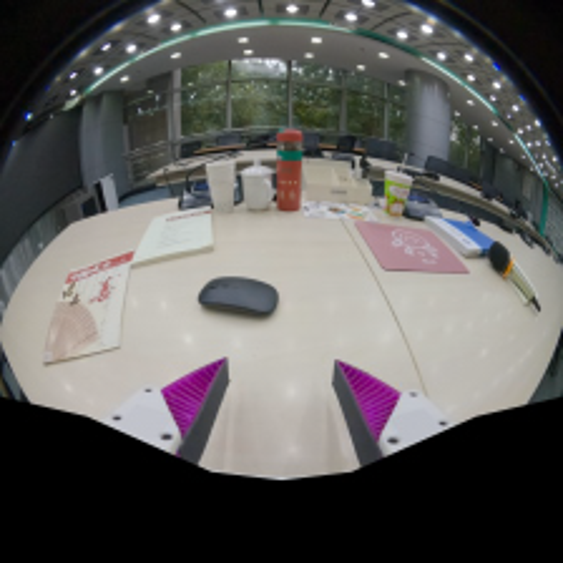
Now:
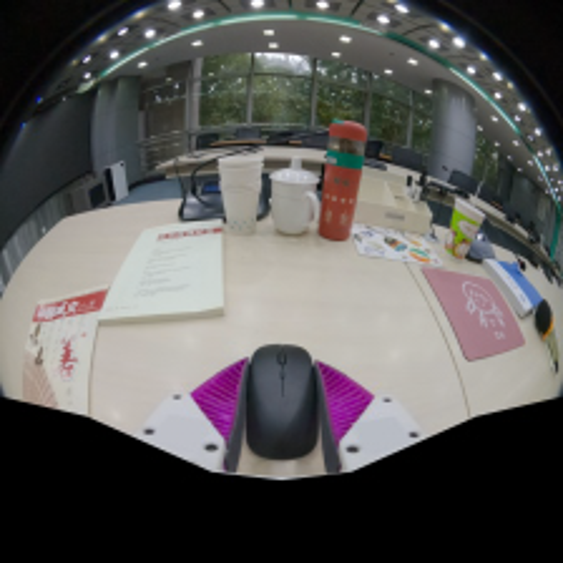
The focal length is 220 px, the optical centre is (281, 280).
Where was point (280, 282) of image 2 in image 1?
[248, 234]
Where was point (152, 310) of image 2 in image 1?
[169, 252]
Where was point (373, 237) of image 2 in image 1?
[319, 208]
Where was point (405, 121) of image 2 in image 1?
[382, 114]
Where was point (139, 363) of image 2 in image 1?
[161, 278]
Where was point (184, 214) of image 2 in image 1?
[182, 206]
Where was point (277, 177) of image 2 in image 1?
[245, 173]
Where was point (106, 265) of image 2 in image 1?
[128, 240]
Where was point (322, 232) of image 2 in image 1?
[280, 207]
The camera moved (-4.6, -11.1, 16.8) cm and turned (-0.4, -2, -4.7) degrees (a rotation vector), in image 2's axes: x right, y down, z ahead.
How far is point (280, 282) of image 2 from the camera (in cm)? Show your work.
Match in image 1: (248, 234)
Lens distortion: small
Corrected for the turn = (248, 234) rotated by (0.4, 2, 4.7) degrees = (260, 230)
Disparity in y = 230 - 282 = -52 px
Pixels from centre = 230 - 280 = -50 px
Depth = (focal length * move down - pixels from centre * move ahead) / disparity = (220 * (-11.1) - (-50) * 16.8) / (-52) = (-2442 - (-840)) / (-52) = -1602 / (-52) = 30.8 cm
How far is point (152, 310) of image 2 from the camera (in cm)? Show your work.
Match in image 1: (169, 252)
Lens distortion: too large to triangulate
Estimated depth: about 22.9 cm
